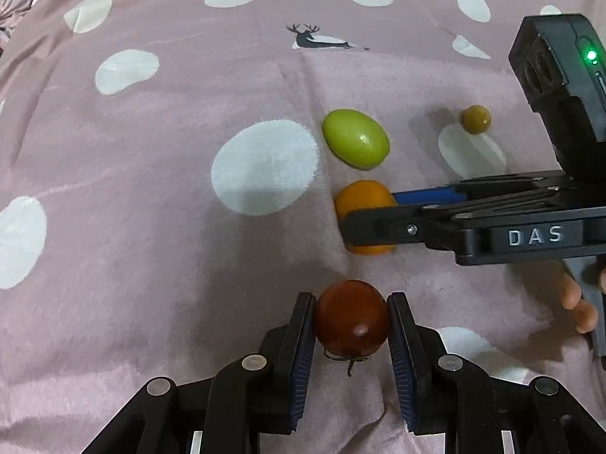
In the image, which direction should the small brown round fruit @ [476, 119] be nudged to increase its distance from the green oval fruit @ [355, 137], left or right?
=> Right.
If the image were cropped to keep only x < width / 2, would the small brown round fruit @ [476, 119] be cut out?
=> Yes.
Which half of the frame is the better place to drop a tool that must not touch the part of the pink dotted cloth @ [145, 228], left or right?
=> Right.
Would the dark red tomato @ [353, 315] need a longer hook than the green oval fruit @ [355, 137] to pull it in to the camera?
=> No.
Suppose you stand behind the camera facing the same way. Which shoulder, left or right, is the pink dotted cloth @ [145, 228] farther from?
=> Right.
